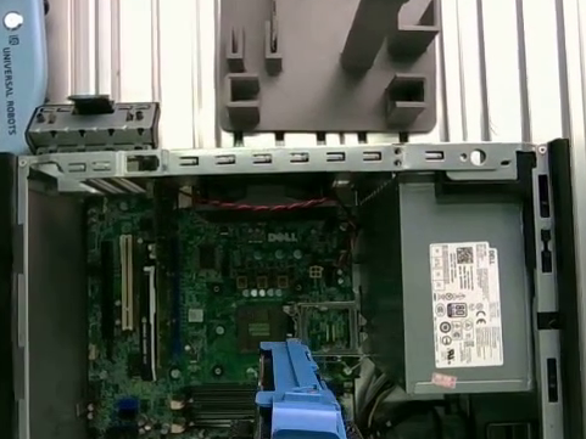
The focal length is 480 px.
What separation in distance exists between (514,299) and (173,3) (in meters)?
0.407

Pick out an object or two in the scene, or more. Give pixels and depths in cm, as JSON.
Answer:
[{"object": "white sticker", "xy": [463, 305], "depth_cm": 30.2}, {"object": "motherboard", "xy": [245, 282], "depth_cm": 43.0}]

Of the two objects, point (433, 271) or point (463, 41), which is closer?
point (433, 271)

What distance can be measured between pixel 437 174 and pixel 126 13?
35.2 centimetres

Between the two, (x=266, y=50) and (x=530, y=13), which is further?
(x=530, y=13)

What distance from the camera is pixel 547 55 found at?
0.491m

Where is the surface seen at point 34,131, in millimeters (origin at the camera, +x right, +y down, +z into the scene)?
(-178, -60, 325)

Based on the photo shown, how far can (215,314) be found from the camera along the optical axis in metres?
0.432

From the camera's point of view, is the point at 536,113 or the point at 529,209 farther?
the point at 536,113

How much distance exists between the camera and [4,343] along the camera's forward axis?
27.3 cm

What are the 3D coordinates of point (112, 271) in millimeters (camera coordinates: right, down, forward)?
(-165, 48, 429)

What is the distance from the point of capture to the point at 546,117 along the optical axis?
0.483m

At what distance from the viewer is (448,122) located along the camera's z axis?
1.569 feet

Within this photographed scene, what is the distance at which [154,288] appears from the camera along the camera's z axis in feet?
1.194

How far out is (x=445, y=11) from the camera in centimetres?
49.2

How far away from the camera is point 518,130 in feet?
1.577

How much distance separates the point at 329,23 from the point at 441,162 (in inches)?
9.42

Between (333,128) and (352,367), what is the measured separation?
8.82 inches
